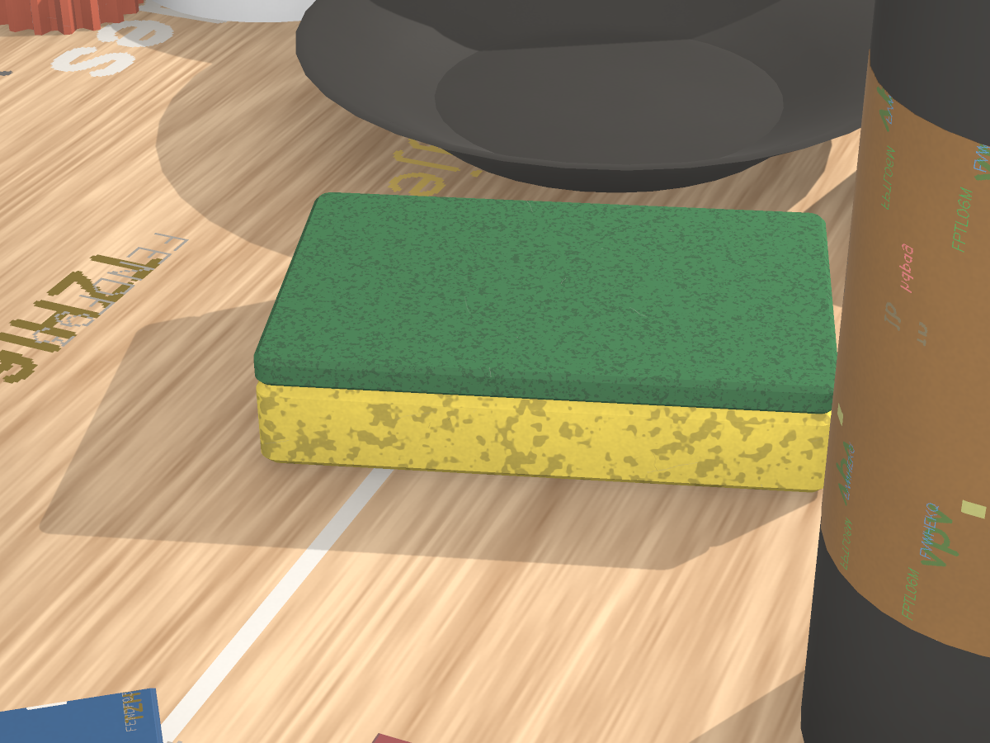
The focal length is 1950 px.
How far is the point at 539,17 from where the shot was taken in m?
0.558

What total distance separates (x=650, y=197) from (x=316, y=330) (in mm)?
129

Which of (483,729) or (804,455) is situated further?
(804,455)

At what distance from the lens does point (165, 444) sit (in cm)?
38.6

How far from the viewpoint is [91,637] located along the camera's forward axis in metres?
0.336

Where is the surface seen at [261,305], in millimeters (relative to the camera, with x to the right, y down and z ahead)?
(-52, -15, 432)

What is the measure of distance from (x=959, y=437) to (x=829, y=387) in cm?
10.3

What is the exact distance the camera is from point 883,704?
0.285 meters

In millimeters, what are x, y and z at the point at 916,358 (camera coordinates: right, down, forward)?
(55, -2, 255)

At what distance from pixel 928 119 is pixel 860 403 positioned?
0.152 feet

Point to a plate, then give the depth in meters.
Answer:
(596, 82), 0.525 meters

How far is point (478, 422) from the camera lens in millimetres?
368

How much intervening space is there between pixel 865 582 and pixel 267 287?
0.197 m

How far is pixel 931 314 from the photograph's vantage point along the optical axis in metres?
0.250

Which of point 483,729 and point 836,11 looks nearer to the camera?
point 483,729

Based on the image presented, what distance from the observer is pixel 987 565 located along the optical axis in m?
0.262

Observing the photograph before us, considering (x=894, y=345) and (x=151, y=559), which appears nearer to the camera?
(x=894, y=345)

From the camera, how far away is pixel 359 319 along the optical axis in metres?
0.379
